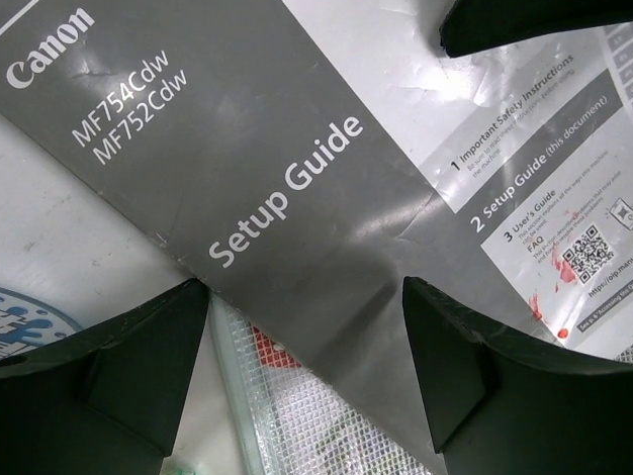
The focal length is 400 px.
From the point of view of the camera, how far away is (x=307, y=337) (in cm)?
15.6

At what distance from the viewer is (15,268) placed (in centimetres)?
13.2

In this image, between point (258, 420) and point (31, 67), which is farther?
point (258, 420)

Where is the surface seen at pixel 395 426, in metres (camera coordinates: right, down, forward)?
(0.036, 0.086, 0.177)

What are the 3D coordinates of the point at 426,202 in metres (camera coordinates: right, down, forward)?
(0.043, -0.014, 0.156)

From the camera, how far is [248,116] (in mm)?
136

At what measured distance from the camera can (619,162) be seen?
17.6 centimetres

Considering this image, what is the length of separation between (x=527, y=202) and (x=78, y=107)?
0.567 feet

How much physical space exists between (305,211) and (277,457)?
4.14 inches

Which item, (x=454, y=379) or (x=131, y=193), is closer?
(x=454, y=379)

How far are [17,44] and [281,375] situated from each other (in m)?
0.14

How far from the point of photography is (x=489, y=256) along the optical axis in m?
0.17

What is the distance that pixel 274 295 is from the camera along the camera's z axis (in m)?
0.15

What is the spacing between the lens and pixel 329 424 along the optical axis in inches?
6.74

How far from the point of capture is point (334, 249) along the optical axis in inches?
5.91

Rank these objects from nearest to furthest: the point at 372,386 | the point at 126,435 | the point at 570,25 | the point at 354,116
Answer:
the point at 126,435, the point at 570,25, the point at 354,116, the point at 372,386

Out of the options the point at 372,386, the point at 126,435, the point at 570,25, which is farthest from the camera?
the point at 372,386

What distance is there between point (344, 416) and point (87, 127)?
150 millimetres

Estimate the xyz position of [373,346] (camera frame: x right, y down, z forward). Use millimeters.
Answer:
(23, 45, 162)

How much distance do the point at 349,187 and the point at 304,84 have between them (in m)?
0.04

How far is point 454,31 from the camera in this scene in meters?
0.13

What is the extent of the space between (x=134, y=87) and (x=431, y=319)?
117mm
